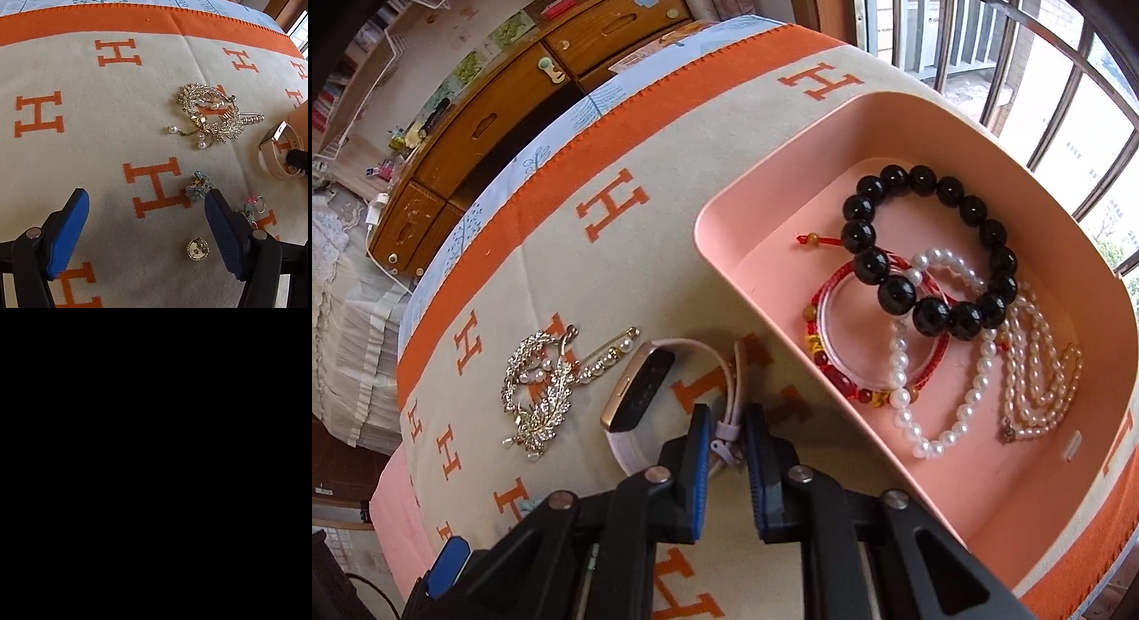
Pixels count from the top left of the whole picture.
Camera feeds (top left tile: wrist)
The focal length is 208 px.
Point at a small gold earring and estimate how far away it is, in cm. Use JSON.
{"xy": [197, 249], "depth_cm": 14.4}
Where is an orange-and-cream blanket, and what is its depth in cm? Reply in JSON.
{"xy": [44, 164], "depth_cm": 15.0}
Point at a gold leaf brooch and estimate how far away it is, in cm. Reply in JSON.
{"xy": [209, 116], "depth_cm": 20.0}
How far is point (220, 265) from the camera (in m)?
0.14
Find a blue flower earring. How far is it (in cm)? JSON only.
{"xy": [197, 190], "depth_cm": 15.8}
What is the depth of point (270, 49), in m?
0.30
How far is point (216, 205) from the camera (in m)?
0.10
